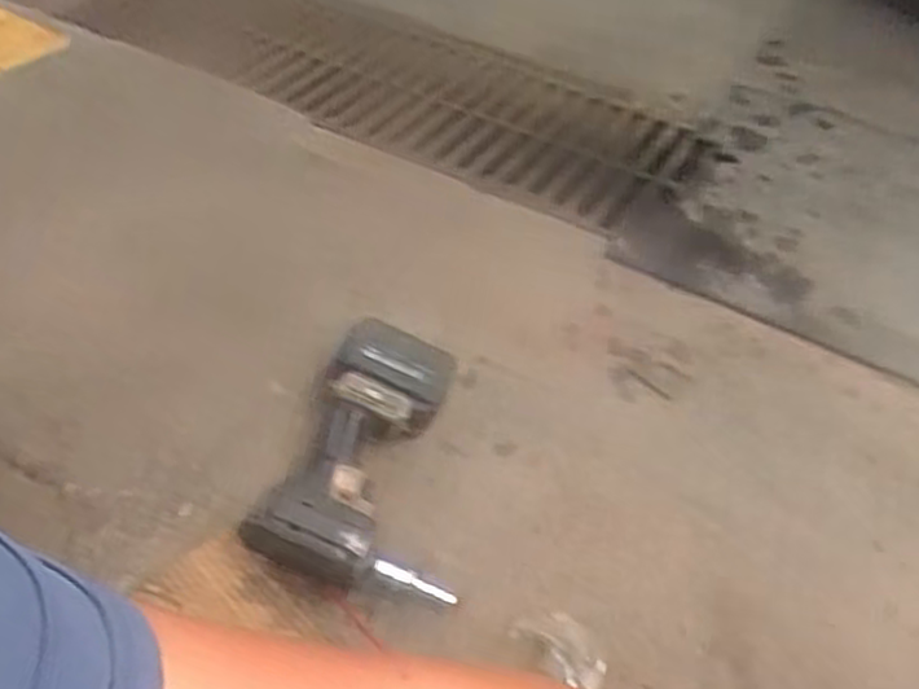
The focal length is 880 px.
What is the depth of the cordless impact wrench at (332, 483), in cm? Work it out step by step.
Edges: (371, 317), (371, 593)
Actual span across the line of sight: about 27.8 cm
Apparent span = 593 - 317 = 276 px
Distance = focal length * actual span / apparent span = 880 * 27.8 / 276 = 88.6 cm
